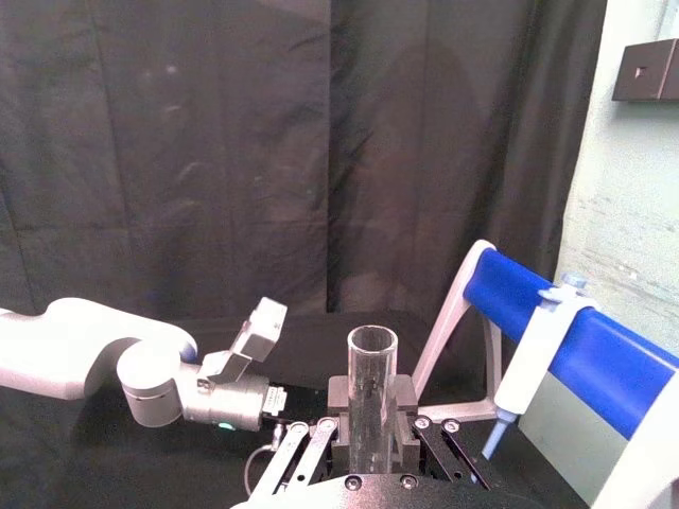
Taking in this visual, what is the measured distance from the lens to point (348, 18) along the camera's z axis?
0.722 m

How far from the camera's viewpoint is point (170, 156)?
0.730 meters

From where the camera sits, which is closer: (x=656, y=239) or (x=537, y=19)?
(x=656, y=239)

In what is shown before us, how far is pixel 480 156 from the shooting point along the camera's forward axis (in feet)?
2.770

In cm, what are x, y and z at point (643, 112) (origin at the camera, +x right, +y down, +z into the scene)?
(52.4, -24.6, 71.2)

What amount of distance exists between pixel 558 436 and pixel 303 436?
0.978m

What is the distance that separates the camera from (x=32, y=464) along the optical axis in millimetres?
922

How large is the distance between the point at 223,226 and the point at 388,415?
2.239 feet

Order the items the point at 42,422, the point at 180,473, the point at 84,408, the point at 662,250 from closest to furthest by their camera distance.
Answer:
the point at 180,473
the point at 84,408
the point at 662,250
the point at 42,422

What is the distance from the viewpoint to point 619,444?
2.544 ft

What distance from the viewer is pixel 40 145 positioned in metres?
0.703

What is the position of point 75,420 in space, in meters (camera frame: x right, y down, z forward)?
(-0.352, 0.221, 0.553)

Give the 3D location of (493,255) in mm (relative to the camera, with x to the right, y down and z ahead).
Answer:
(187, -1, 502)

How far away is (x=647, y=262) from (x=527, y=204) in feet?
0.767

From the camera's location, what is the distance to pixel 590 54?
2.524 ft

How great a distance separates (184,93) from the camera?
0.700m

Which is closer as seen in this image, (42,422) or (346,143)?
(346,143)

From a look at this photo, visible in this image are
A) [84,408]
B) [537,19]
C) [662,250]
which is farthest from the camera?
[537,19]

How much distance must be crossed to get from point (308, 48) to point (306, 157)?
0.183 meters

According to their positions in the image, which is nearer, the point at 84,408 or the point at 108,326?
the point at 108,326

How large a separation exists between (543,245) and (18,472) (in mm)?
1249

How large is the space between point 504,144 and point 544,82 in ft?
0.431

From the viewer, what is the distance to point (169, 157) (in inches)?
28.78
